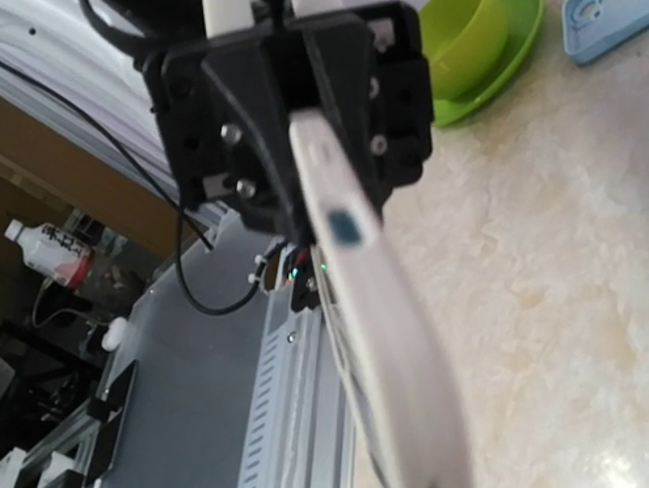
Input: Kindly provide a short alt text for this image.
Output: A black mechanical mount with a white elongated object is seen beside a cream marbled surface.
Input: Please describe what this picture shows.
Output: The picture shows a black mechanical mount holding a long white object above a marbled, cream-coloured surface, with green dishware at the top and metal framework, cables and a bottle to the left.
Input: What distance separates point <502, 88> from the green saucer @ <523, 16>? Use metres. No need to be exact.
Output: 0.07
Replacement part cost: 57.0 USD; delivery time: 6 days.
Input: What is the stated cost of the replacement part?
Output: The stated cost of the replacement part is 57.0 USD.
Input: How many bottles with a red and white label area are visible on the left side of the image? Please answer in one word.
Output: One
